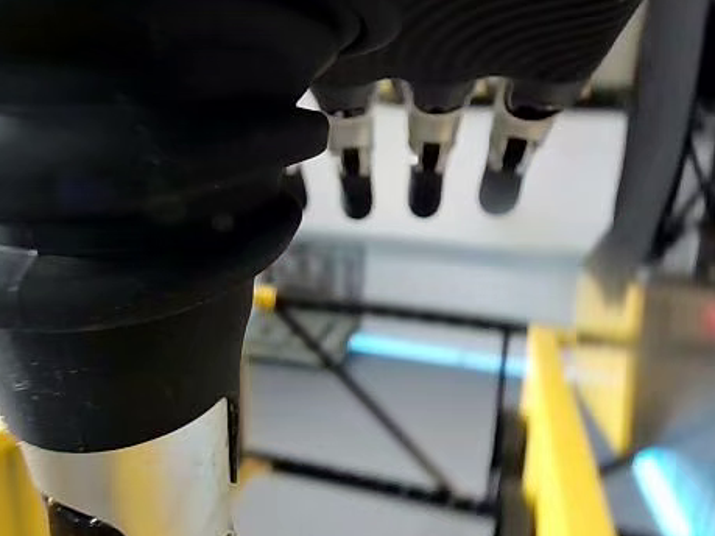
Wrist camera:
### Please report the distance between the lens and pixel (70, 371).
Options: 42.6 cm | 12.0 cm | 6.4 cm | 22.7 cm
6.4 cm

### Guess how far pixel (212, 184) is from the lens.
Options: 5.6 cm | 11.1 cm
5.6 cm

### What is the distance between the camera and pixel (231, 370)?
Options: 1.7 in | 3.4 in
3.4 in

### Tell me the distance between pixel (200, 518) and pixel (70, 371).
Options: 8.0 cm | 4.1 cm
4.1 cm

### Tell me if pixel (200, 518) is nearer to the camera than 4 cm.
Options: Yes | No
No

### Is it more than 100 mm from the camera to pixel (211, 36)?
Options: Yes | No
No

